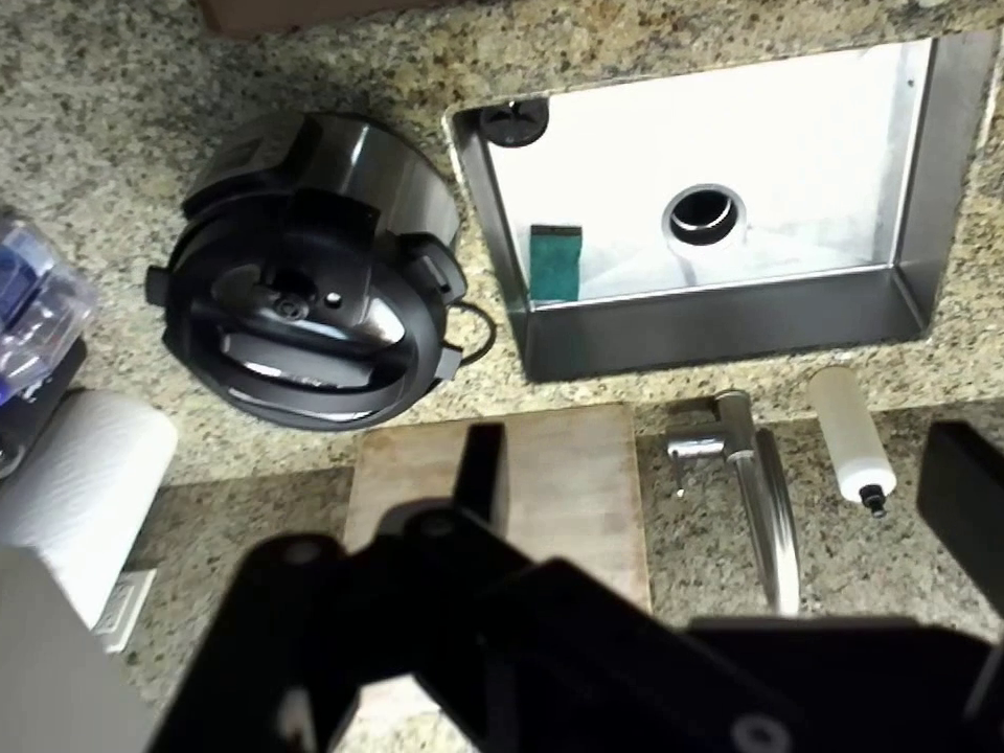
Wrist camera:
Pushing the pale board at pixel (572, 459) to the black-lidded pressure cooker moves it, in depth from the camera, closer
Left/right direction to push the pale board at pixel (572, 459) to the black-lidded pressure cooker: left.
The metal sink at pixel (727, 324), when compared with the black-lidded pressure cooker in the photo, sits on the right.
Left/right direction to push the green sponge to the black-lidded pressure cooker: left.
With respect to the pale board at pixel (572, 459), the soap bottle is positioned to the right in the frame.
